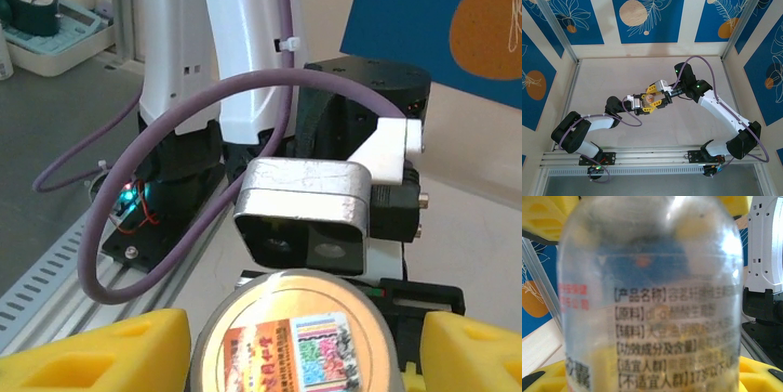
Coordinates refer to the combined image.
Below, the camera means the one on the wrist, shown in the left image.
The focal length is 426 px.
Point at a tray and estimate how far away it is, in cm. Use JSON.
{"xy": [67, 53], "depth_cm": 69.6}
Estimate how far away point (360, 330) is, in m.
0.082
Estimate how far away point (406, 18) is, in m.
0.621
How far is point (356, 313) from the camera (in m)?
0.083
